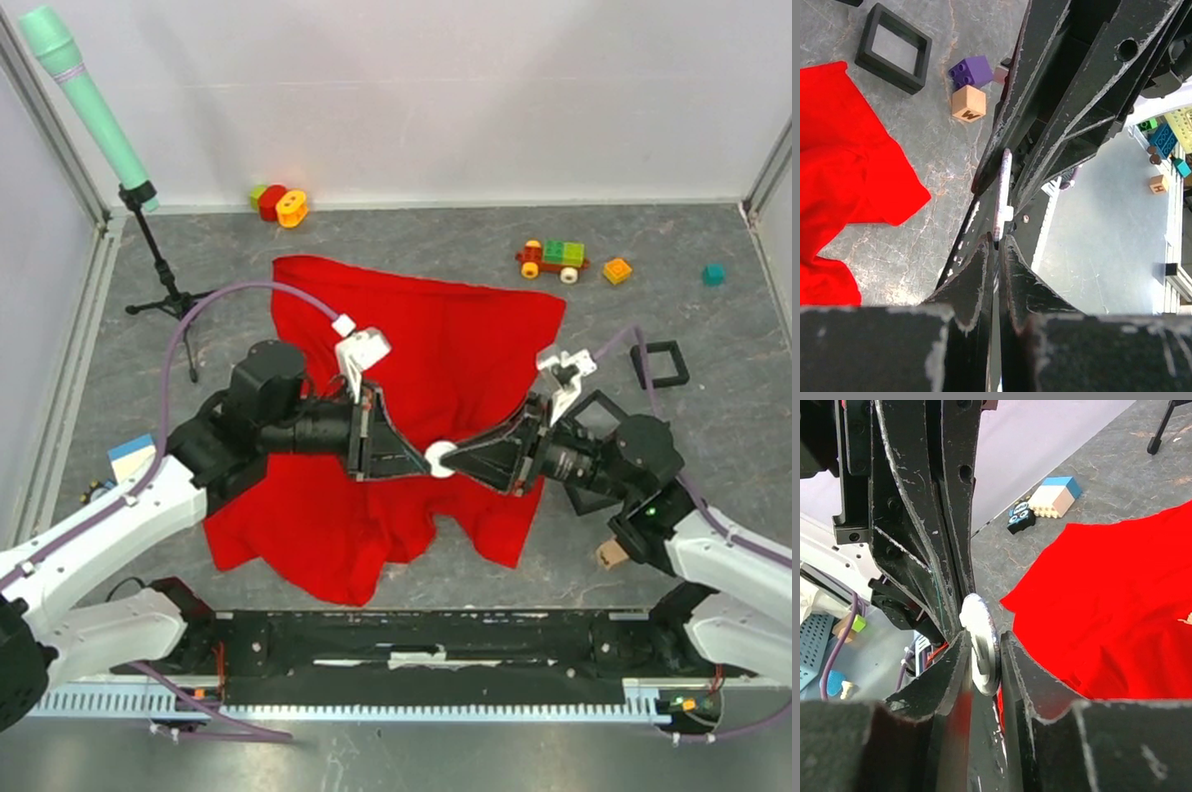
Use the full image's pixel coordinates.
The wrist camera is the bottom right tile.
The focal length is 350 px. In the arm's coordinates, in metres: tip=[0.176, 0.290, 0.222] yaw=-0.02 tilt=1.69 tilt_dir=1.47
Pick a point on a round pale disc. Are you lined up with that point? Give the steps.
Round pale disc: pixel (979, 633)
Where the gripper would land, going straight down: (986, 636)
Gap right in the image ~ 0.003 m
Gap up in the image ~ -0.006 m
Image right, in the arm's axes = (cos(yaw), sin(yaw)) = (cos(-0.02), sin(-0.02)) = (1.000, -0.020)
Image up, in the arm's axes = (-sin(yaw), cos(yaw)) = (0.020, 1.000)
Move = gap right * image right + gap up * image up = 0.003 * (1.000, -0.020) + (-0.006) * (0.020, 1.000) = (0.003, -0.006) m
New position = tip + move = (0.176, 0.290) + (0.003, -0.006) = (0.179, 0.284) m
Length of the move = sqrt(0.003**2 + (-0.006)**2) = 0.007 m
Lined up (within 0.02 m)? 0.007 < 0.02, so yes
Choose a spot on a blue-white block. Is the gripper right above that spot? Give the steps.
Blue-white block: pixel (1055, 496)
Where the gripper would land, going straight down: (986, 636)
Gap right in the image ~ -0.002 m
Gap up in the image ~ 0.413 m
Image right, in the arm's axes = (cos(yaw), sin(yaw)) = (cos(-0.02), sin(-0.02)) = (1.000, -0.020)
Image up, in the arm's axes = (-sin(yaw), cos(yaw)) = (0.020, 1.000)
Move = gap right * image right + gap up * image up = -0.002 * (1.000, -0.020) + 0.413 * (0.020, 1.000) = (0.006, 0.413) m
New position = tip + move = (0.176, 0.290) + (0.006, 0.413) = (0.182, 0.703) m
Length of the move = sqrt(0.006**2 + 0.413**2) = 0.413 m
Lined up (within 0.02 m)? 0.413 >= 0.02, so no
